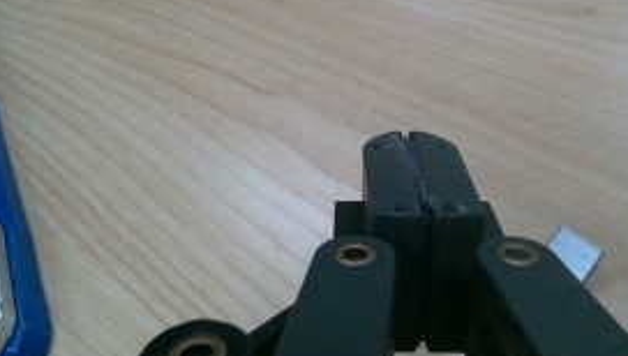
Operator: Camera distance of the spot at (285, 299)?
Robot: Approximately 0.148 m.
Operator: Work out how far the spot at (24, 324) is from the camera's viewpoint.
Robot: Approximately 0.152 m.
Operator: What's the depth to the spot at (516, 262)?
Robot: Approximately 0.069 m.
